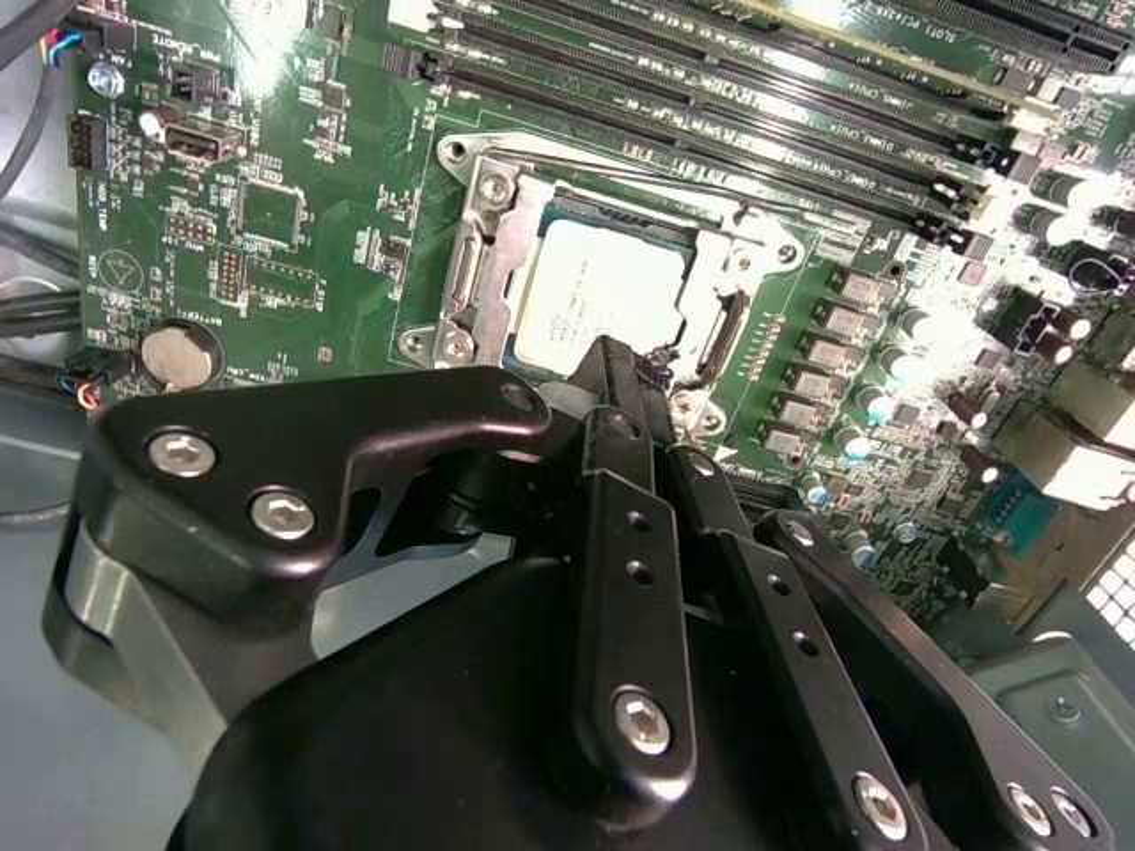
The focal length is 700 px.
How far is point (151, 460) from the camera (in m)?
0.069
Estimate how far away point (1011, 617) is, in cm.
22.7
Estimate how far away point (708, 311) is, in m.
0.195
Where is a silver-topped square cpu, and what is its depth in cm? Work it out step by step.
Pixel: (594, 302)
Endpoints: (524, 282), (678, 330)
Size in the image = √((678 − 524)² + (330 − 282)²) = 161 px
Physical size ≈ 4.5 cm
Distance = focal length × physical size / size in the image = 700 × 4.5 / 161 = 19.6 cm
